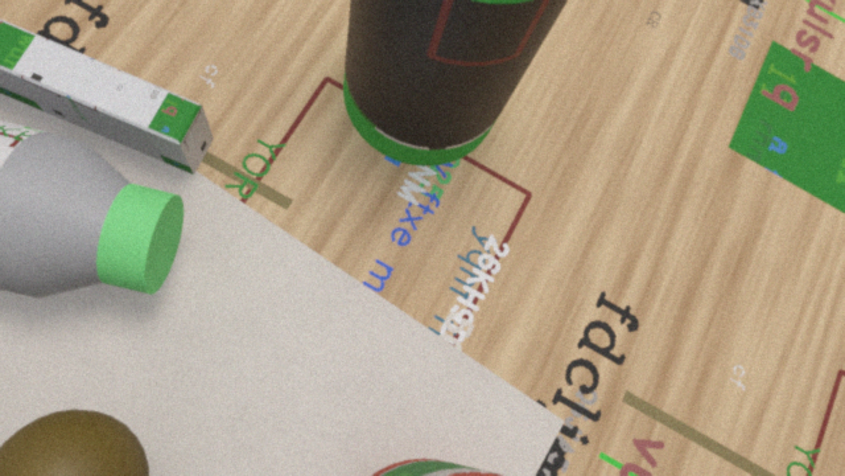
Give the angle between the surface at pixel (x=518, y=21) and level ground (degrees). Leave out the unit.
90

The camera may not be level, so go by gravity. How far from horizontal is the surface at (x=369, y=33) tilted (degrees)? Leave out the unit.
90

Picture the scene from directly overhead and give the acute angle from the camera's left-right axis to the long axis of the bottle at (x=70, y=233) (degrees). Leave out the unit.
12

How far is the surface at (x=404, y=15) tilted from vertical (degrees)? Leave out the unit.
0

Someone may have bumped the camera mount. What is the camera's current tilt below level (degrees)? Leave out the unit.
72

